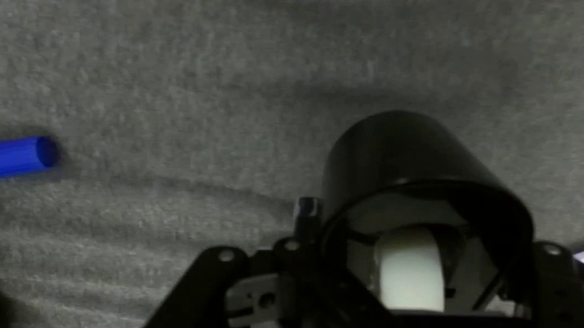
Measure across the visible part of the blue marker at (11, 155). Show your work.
Physical span ≈ 1.7 cm
Opposite edges: (10, 140), (14, 175)
Span in the image = √((14 - 10)² + (175 - 140)²) = 35 px
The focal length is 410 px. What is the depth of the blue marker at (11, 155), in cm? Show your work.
Depth = focal length · physical span / span in the image = 410 · 1.7 / 35 = 19.9 cm
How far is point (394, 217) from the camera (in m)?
0.139
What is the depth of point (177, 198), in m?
0.220
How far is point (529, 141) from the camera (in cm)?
22.3
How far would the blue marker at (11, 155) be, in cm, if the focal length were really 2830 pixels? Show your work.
Depth = focal length · physical span / span in the image = 2830 · 1.7 / 35 = 137.5 cm
